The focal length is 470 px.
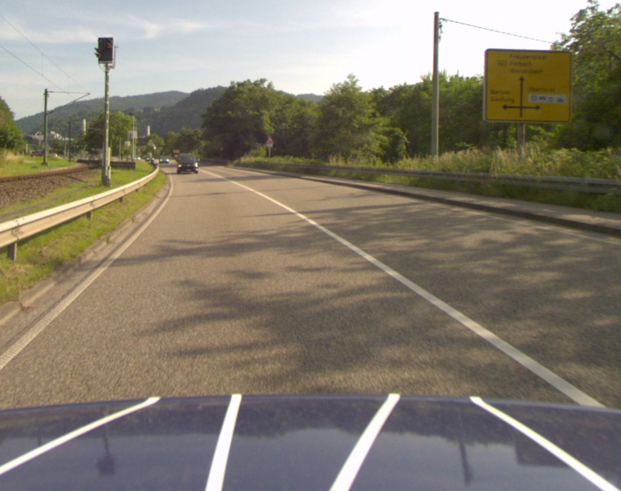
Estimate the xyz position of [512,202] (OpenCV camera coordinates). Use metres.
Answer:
(4.94, -1.18, 12.68)

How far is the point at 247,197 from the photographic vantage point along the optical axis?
1731cm

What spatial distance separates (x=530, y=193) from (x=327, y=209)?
513 centimetres

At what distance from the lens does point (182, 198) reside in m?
18.6

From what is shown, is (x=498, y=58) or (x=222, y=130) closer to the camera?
(x=498, y=58)

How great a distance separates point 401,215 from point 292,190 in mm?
9050

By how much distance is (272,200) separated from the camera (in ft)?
53.0

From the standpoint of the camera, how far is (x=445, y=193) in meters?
15.4

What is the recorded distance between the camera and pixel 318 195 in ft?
56.7

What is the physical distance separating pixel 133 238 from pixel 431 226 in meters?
6.26

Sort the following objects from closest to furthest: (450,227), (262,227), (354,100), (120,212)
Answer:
(450,227) < (262,227) < (120,212) < (354,100)

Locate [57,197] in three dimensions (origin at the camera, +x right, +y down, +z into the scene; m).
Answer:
(-8.60, -1.52, 14.60)

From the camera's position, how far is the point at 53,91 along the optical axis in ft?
129

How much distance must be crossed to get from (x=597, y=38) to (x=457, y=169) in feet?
33.4

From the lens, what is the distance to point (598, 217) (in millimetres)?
10020

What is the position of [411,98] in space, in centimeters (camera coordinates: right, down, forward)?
(1357, -2043, 6504)

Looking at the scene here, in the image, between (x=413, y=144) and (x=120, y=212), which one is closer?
(x=120, y=212)

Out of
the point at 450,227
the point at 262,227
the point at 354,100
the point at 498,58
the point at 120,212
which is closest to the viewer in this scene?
the point at 450,227

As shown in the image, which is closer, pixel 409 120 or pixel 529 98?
pixel 529 98

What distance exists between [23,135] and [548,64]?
55.4 metres

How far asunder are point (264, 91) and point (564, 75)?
201 feet

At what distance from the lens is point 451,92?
55999mm

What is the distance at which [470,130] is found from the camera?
1914 inches
